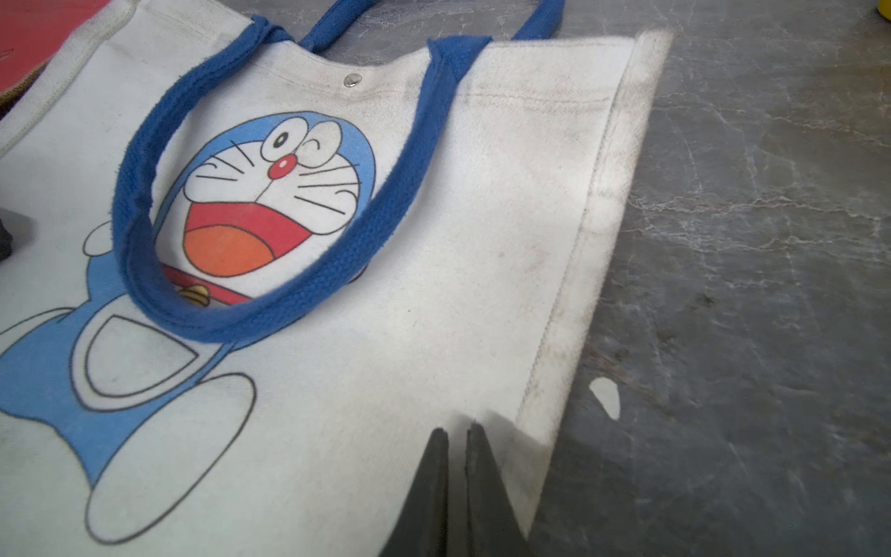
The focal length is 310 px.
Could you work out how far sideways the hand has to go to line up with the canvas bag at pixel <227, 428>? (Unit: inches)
3.0 inches to the left

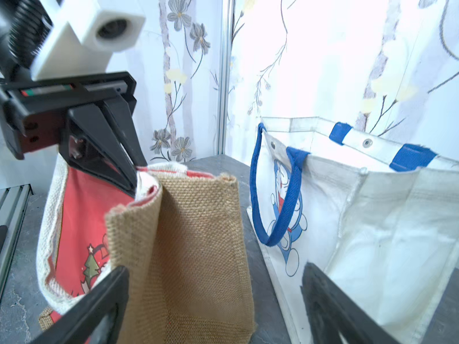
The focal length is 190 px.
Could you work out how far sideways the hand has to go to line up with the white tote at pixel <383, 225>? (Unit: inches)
6.7 inches to the right

